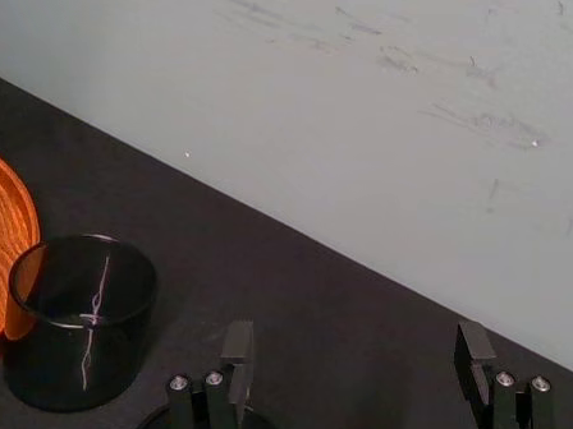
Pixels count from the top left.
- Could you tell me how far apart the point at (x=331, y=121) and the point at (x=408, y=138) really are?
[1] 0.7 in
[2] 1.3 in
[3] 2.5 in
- [3] 2.5 in
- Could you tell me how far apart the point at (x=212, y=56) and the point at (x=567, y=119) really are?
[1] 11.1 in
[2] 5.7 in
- [1] 11.1 in
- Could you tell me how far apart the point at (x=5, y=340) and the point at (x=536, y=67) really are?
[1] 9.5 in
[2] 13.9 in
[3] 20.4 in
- [2] 13.9 in
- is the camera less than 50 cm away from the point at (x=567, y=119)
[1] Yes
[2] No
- [1] Yes
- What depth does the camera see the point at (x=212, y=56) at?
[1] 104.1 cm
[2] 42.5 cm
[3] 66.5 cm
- [2] 42.5 cm
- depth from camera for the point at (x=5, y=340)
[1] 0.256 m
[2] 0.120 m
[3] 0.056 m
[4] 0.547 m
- [1] 0.256 m
